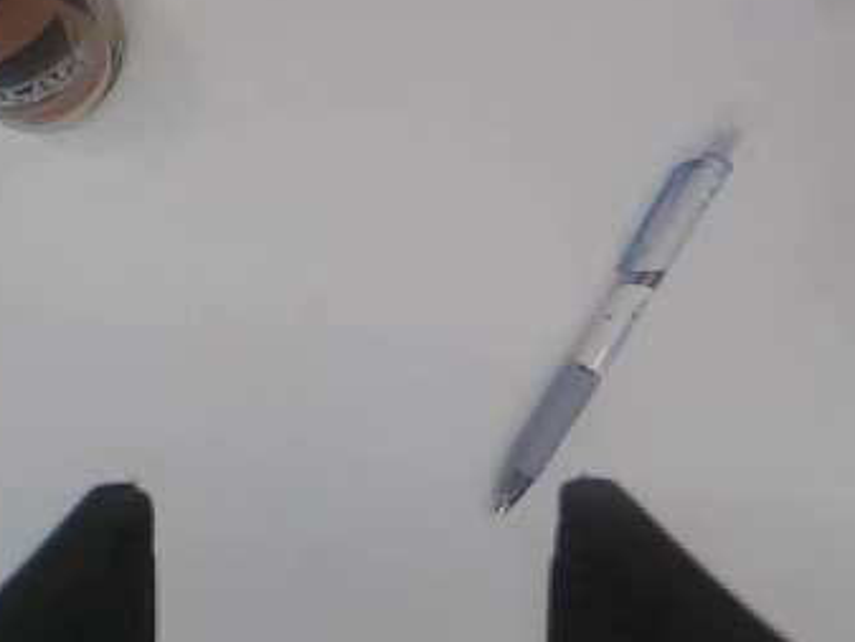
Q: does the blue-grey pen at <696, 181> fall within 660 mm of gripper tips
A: yep
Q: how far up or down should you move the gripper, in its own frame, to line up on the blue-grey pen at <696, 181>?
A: down 56 mm
